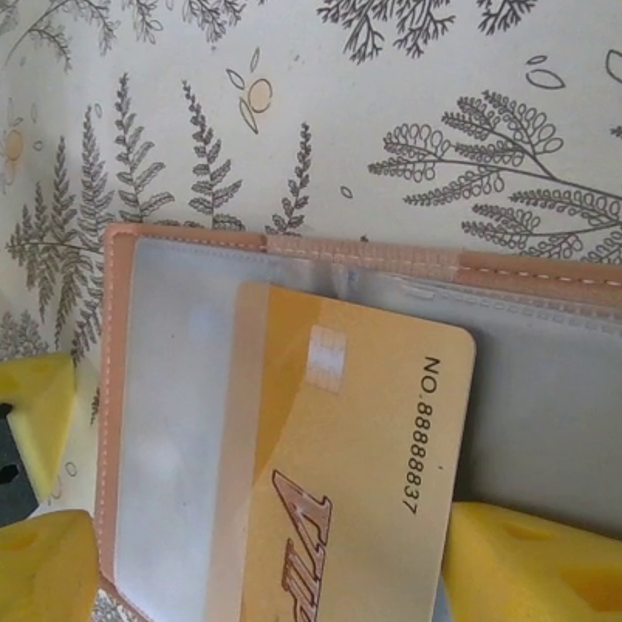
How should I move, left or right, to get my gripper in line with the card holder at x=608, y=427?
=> Right
